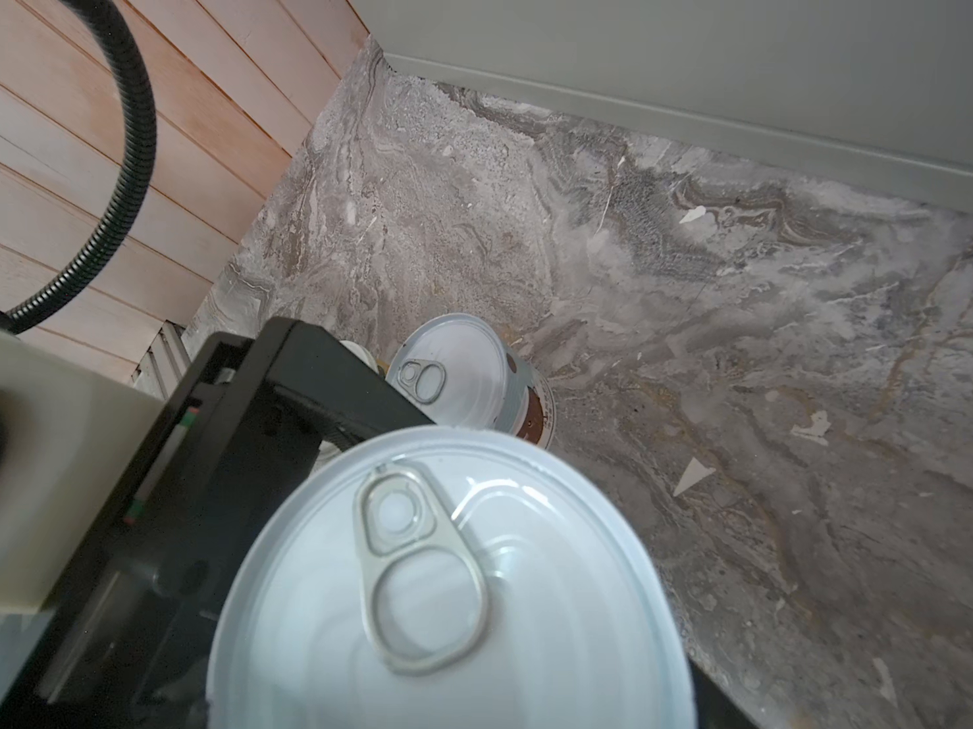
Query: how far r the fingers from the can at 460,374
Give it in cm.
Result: Approximately 13 centimeters.
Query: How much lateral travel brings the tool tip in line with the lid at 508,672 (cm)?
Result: That's 1 centimeter right.
